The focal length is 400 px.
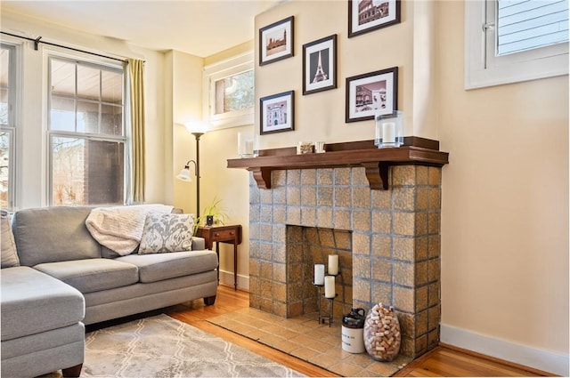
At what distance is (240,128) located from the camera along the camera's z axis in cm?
421

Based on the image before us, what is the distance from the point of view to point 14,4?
3367 millimetres

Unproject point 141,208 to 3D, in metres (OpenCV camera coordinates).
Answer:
(-1.36, 0.19, 3.79)

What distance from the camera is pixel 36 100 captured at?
146 inches

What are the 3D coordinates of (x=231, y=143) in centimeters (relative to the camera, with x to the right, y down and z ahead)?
(-58, -49, 432)

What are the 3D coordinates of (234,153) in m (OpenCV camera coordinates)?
(-0.54, -0.38, 4.27)

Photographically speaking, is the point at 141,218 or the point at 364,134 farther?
the point at 141,218

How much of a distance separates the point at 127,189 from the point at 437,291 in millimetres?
3208

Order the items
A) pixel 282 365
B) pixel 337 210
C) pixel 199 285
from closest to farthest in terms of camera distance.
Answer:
pixel 282 365, pixel 337 210, pixel 199 285

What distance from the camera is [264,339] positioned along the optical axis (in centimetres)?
279

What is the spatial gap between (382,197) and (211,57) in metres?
2.95

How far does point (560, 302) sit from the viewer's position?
226 cm

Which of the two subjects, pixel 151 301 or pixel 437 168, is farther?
pixel 151 301

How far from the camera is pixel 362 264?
9.07 feet

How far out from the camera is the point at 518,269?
241cm

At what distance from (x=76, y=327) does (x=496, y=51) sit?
9.82 feet

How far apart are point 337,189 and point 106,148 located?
2.64 m

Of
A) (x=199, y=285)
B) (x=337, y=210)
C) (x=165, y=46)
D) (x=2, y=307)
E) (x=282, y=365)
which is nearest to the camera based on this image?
(x=2, y=307)

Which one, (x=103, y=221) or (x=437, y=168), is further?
(x=103, y=221)

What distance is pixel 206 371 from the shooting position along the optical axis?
7.59 ft

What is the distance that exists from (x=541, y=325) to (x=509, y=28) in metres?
1.79

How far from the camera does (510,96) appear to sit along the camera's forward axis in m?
2.43

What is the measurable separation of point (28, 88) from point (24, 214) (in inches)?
47.7
